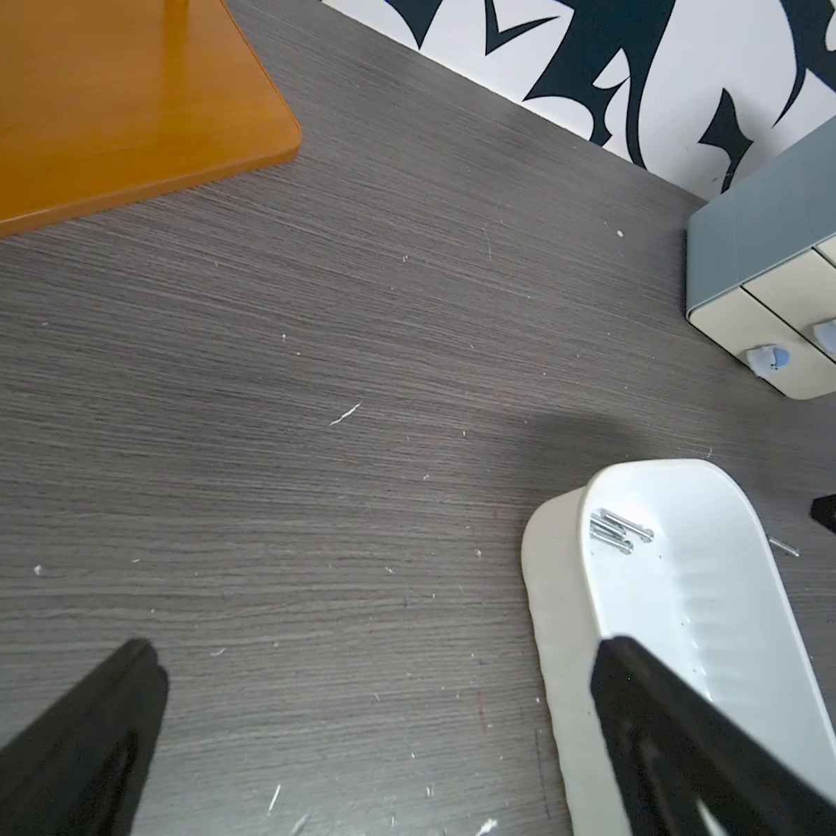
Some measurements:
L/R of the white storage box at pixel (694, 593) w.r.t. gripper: right
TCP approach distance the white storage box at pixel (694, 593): 181 mm
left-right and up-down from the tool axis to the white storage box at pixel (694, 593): 237 mm to the right / 180 mm down
